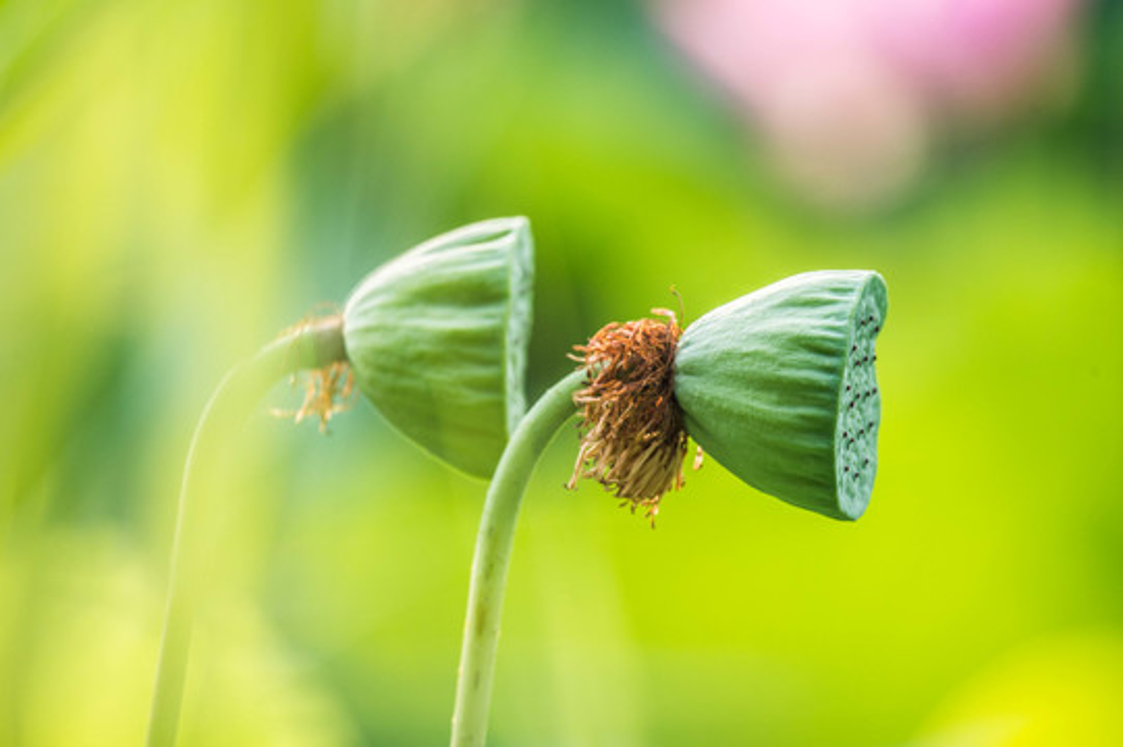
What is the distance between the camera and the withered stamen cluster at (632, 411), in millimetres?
Approximately 410 millimetres

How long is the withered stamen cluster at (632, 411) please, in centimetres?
Approximately 5 centimetres

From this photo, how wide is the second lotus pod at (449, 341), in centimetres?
Approximately 7 centimetres

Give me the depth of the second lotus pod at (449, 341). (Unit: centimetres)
Approximately 44 centimetres

